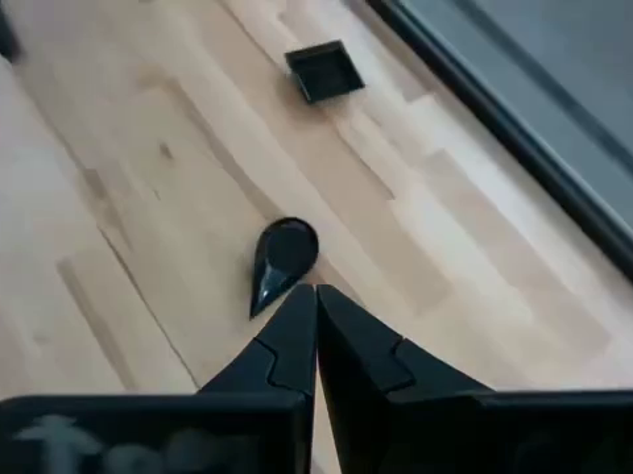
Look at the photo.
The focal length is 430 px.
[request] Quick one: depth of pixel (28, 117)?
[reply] 370 millimetres.
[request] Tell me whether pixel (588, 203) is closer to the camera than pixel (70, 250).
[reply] No.
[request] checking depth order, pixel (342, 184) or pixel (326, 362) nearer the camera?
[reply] Pixel (326, 362).
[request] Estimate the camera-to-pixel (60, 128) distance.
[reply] 371 millimetres.
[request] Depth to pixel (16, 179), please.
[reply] 349 millimetres.
